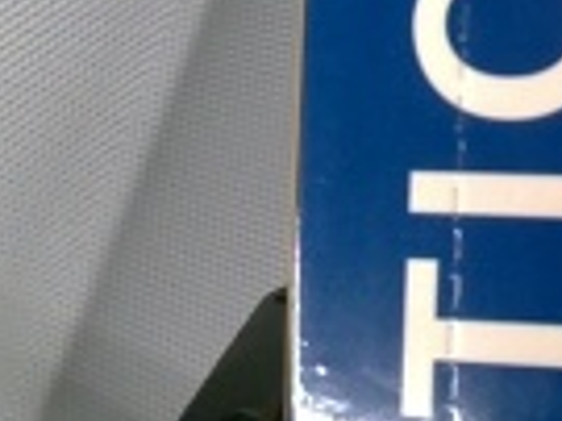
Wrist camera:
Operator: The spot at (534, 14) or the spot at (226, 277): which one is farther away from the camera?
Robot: the spot at (226, 277)
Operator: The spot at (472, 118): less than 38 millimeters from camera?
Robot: no
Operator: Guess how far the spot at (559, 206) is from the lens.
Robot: 68 millimeters
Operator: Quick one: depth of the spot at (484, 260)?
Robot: 70 millimeters
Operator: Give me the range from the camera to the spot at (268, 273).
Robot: 334 millimeters
